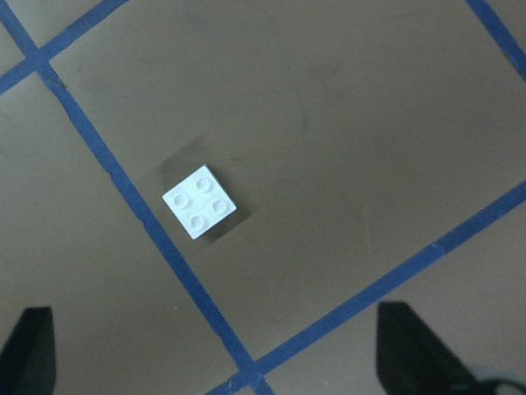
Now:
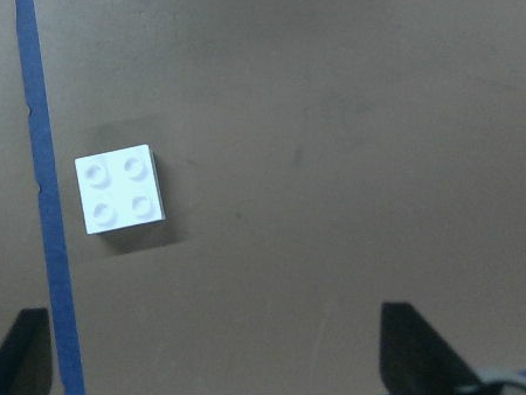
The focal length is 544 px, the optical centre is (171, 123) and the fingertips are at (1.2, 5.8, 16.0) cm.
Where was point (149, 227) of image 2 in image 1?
[230, 216]
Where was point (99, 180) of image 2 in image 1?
[185, 203]
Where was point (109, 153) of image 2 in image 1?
[182, 182]
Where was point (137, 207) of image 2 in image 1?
[217, 209]
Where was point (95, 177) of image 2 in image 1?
[181, 202]
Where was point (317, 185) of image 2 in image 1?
[325, 136]
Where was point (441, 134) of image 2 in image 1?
[394, 65]
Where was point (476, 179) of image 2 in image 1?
[429, 85]
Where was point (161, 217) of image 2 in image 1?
[236, 207]
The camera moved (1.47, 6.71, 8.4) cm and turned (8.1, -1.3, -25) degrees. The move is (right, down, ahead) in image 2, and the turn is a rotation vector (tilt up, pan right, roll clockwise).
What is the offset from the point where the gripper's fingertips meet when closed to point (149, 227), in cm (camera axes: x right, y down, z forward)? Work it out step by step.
Match in image 1: (230, 216)
Lens distortion: small
Without the rotation = (230, 216) rotated by (-8.1, 1.3, 25) degrees = (181, 315)
Disparity in y = 315 − 227 = 88 px
Pixels from centre = 315 − 123 = 192 px
Depth = (focal length × move down − pixels from centre × move ahead) ÷ disparity = (544 × 6.71 − 192 × 8.4) ÷ 88 = (3650.24 − 1612.8) ÷ 88 = 2037.44 ÷ 88 = 23.2 cm
Right of the camera = (x − centre x) × depth ÷ focal length = (149 − 171) × 23.2 ÷ 544 = -0.9 cm
Down from the camera = (y − centre y) × depth ÷ focal length = (227 − 123) × 23.2 ÷ 544 = 4.4 cm
Offset = (right, down, depth) − fingertips = (-0.9, 4.4, 23.2) − (1.2, 5.8, 16.0) = (-2.1, -1.4, 7.2) cm
Between the fingers? no
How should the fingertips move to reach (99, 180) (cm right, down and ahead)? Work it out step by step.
Match in image 1: (185, 203)
Lens distortion: small
Without the rotation = (185, 203) rotated by (-8.1, 1.3, 25) degrees = (144, 282)
Disparity in y = 282 − 180 = 102 px
Pixels from centre = 282 − 123 = 159 px
Depth = (focal length × move down − pixels from centre × move ahead) ÷ disparity = (544 × 6.71 − 159 × 8.4) ÷ 102 = (3650.24 − 1335.6) ÷ 102 = 2314.64 ÷ 102 = 22.7 cm
Right of the camera = (x − centre x) × depth ÷ focal length = (99 − 171) × 22.7 ÷ 544 = -3.0 cm
Down from the camera = (y − centre y) × depth ÷ focal length = (180 − 123) × 22.7 ÷ 544 = 2.4 cm
Offset = (right, down, depth) − fingertips = (-3.0, 2.4, 22.7) − (1.2, 5.8, 16.0) = (-4.2, -3.4, 6.7) cm
Between the fingers? no
